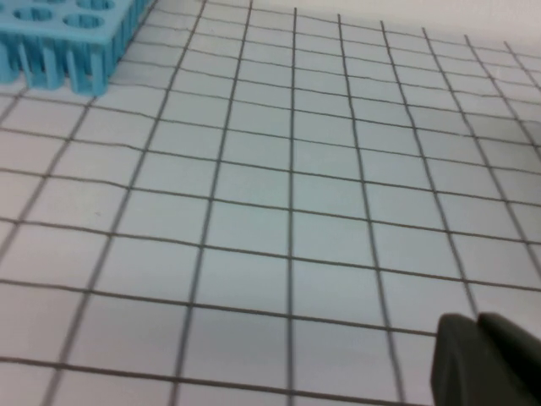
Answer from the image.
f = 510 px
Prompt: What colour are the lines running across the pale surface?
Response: The lines are dark, close to black.

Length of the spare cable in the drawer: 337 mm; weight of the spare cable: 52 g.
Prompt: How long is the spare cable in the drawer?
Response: The spare cable in the drawer is 337 mm long.

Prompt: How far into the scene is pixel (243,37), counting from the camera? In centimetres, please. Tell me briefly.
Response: Looks like 46.6 cm.

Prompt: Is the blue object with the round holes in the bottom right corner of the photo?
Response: No, the blue object with the round holes is in the top left corner.

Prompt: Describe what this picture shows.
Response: A pale surface marked with a grid of dark lines has a light blue holder with round holes at the top left, and a dark, blurry shape, probably part of the gripper, shows at the bottom right.

